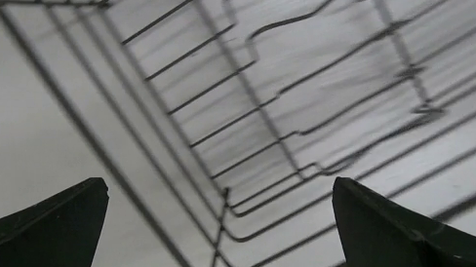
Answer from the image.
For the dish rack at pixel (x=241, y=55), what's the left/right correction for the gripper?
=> 0.5 inches to the right
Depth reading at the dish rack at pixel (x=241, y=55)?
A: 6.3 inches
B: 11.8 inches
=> B
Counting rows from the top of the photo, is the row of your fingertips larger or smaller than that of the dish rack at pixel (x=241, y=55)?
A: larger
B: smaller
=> A
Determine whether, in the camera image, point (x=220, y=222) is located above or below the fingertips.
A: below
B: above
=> A
